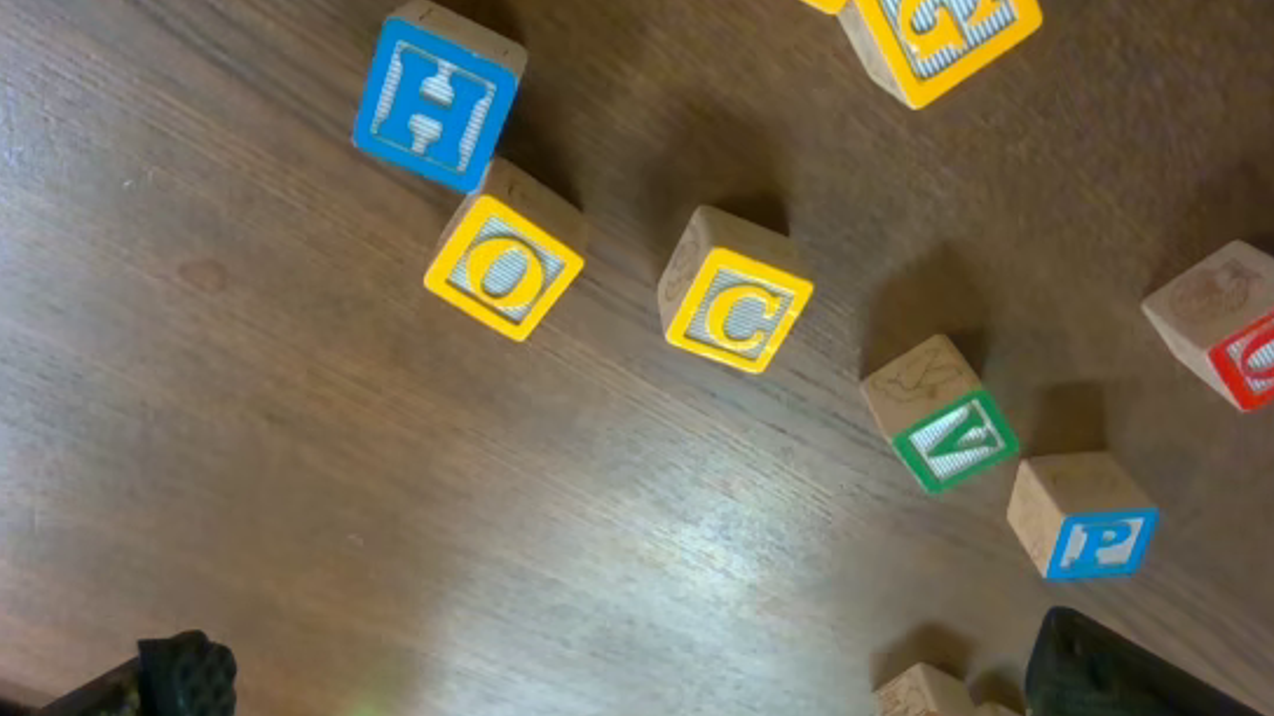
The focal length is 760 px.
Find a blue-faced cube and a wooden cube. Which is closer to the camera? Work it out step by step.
Blue-faced cube: pixel (1083, 515), depth ≈ 24.2 cm
Wooden cube: pixel (937, 412), depth ≈ 21.7 cm
Compare the depths: 21.7 < 24.2
Closer: wooden cube
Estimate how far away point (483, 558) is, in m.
0.292
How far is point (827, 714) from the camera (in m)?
0.354
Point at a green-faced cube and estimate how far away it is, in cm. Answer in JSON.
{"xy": [926, 714], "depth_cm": 31.9}
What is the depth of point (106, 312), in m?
0.229
